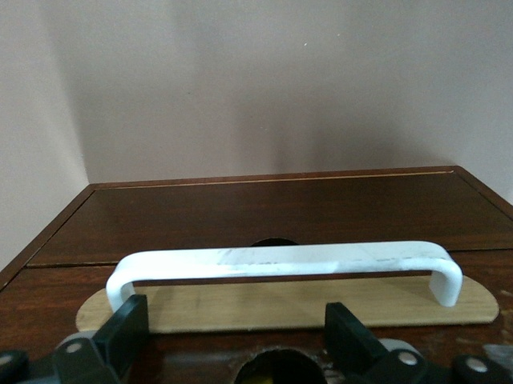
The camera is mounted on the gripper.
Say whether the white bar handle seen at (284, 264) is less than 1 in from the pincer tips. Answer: Nope.
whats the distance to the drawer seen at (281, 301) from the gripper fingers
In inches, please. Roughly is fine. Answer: 1 in.
